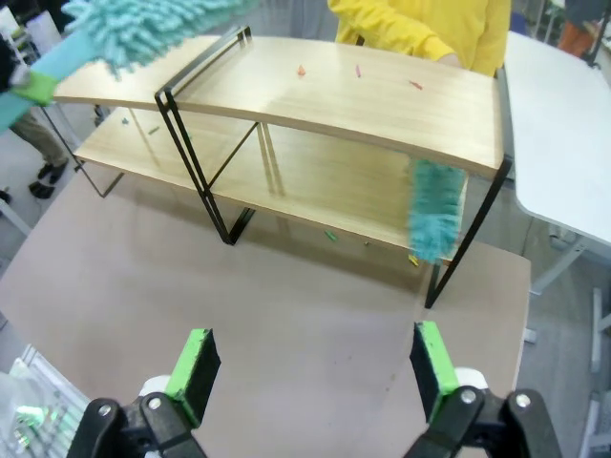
**I'm trying to figure out how much farther back pixel (151, 356) is than the shelves near (382, 105). Any idea? A rough figure will do. Use a full sentence.**
Subtracting the depth of the shelves near (382, 105) from that of pixel (151, 356) gives 20 cm.

**how far is the shelves near (382, 105) from pixel (151, 356) in real life
A rough figure will do. Use a full sentence.**
The segment joining pixel (151, 356) and the shelves near (382, 105) has a length of 56 cm.

**please estimate depth for pixel (242, 290)
A rough figure will do. Use a full sentence.**
The z-distance from the camera to pixel (242, 290) is 63 cm.

**depth of pixel (435, 260)
A rough figure will do. Use a full sentence.**
Looking through the camera, pixel (435, 260) is about 46 cm away.

**How far off is pixel (583, 129) from whoever took this picture? A rough figure will do. Use a full sentence.**
The estimated depth of pixel (583, 129) from the camera is 82 cm.

